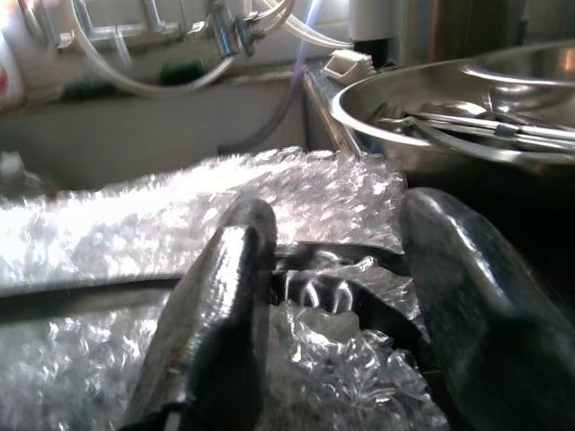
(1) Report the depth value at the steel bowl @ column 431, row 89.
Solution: Approx. 23.3 centimetres.
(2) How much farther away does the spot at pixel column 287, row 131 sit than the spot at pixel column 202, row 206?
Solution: Approx. 42.6 centimetres.
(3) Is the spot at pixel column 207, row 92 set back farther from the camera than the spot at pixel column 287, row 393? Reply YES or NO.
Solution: YES.
